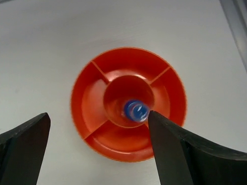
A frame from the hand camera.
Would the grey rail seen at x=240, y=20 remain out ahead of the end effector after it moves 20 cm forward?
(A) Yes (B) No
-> A
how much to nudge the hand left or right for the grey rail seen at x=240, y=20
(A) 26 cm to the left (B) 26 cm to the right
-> B
